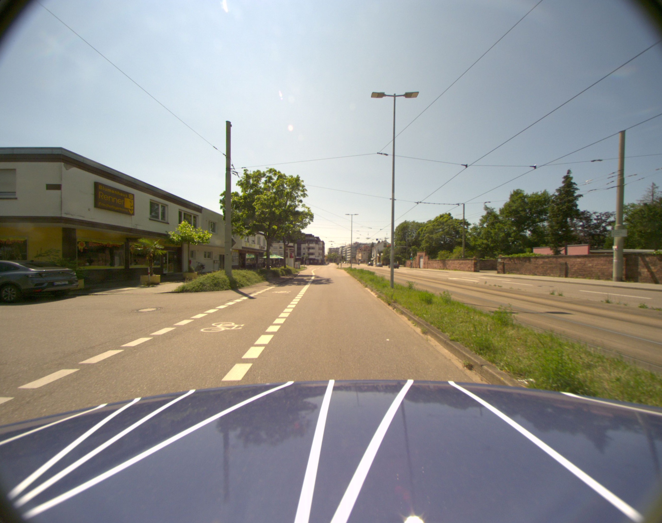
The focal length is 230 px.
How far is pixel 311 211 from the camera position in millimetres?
24848

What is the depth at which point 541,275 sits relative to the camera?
74.5 ft

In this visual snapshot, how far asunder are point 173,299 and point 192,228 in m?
9.87

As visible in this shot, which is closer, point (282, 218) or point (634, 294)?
point (634, 294)

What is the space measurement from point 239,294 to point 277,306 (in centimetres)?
433

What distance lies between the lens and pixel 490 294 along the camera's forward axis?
11.9m

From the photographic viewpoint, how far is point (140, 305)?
9.04m

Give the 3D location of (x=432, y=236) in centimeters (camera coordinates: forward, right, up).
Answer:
(5698, 2448, 681)

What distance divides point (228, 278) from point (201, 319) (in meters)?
7.75

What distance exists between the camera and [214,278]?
43.2 ft

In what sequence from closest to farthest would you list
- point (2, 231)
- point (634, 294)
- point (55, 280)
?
point (55, 280), point (634, 294), point (2, 231)

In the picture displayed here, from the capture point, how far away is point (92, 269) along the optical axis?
583 inches

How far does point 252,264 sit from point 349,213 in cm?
1953

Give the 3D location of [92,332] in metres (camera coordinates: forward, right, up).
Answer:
(5.69, -5.87, -1.66)

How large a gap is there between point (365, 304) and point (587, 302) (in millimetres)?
9332

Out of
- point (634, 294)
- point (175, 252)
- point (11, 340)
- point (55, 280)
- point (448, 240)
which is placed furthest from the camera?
point (448, 240)

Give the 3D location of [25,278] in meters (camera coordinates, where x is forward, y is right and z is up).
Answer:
(8.61, -11.36, -0.53)

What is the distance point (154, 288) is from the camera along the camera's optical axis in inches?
514

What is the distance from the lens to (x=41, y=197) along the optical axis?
1139cm

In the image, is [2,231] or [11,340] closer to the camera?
[11,340]

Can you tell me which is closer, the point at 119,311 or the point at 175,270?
the point at 119,311

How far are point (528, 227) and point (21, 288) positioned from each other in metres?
63.9

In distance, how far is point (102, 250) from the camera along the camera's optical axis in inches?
751
